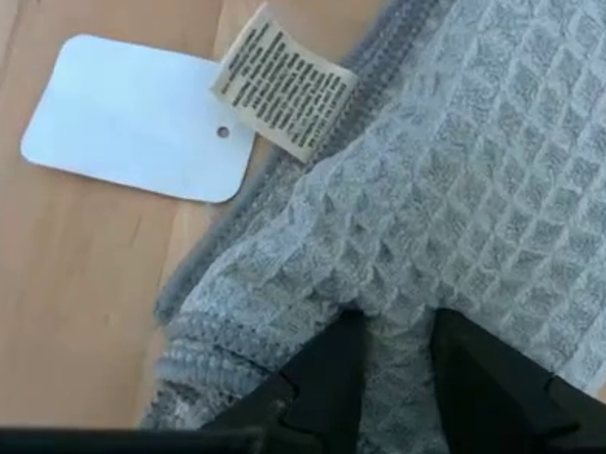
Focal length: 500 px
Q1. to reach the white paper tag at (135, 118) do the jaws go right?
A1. no

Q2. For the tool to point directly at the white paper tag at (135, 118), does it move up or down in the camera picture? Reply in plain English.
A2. Should be up.

